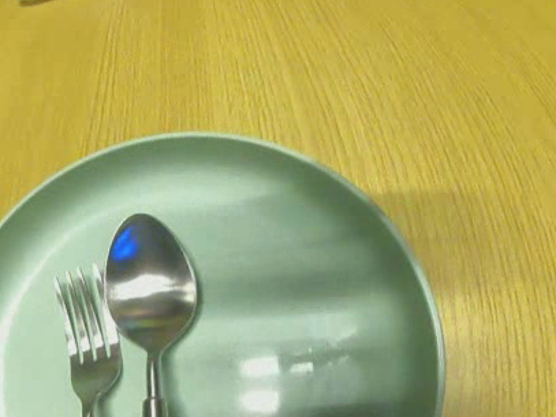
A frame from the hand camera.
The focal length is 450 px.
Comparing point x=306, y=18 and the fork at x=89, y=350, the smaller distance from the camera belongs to the fork at x=89, y=350.
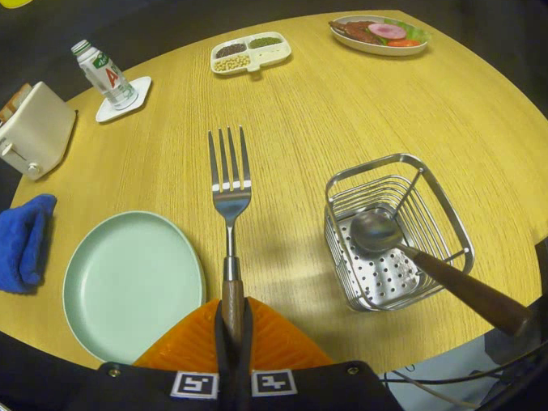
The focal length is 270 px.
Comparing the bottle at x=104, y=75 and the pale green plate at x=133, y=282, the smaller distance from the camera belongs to the pale green plate.
